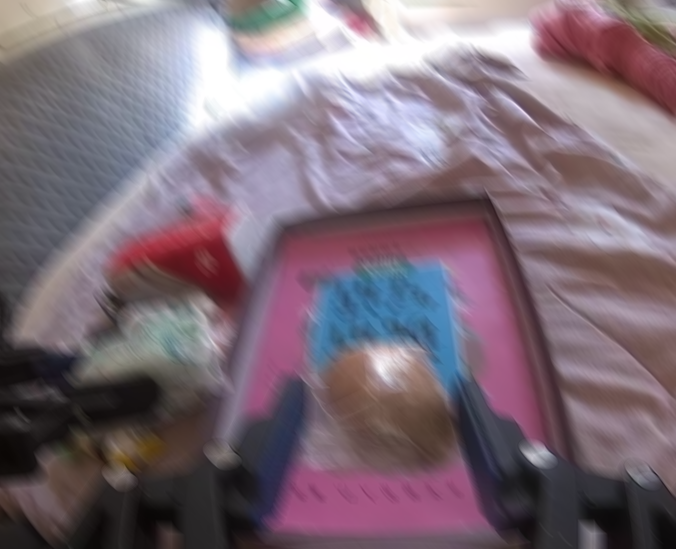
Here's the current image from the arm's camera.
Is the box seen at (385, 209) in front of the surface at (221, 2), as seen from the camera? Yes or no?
yes
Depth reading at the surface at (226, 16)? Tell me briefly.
148.9 cm, roughly.
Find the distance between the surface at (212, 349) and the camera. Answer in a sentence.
It's 15.1 cm away.
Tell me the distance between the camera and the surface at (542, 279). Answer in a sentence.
It's roughly 27.4 cm from the lens.
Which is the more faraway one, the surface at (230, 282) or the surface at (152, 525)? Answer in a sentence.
My answer is the surface at (230, 282).
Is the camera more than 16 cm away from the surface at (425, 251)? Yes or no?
yes
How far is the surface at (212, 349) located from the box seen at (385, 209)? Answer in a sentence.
I get 25.8 cm.
